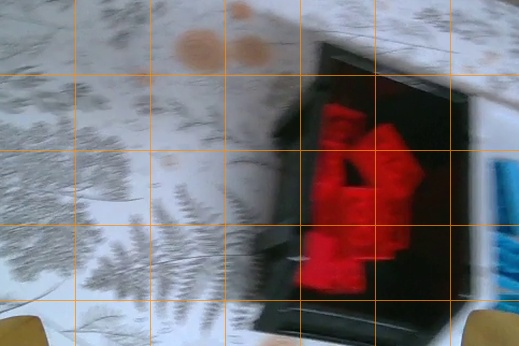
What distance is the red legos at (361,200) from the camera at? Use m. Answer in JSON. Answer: {"value_m": 0.29}
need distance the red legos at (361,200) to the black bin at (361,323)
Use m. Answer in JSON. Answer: {"value_m": 0.08}
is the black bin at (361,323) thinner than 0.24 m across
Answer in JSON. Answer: {"value": true}
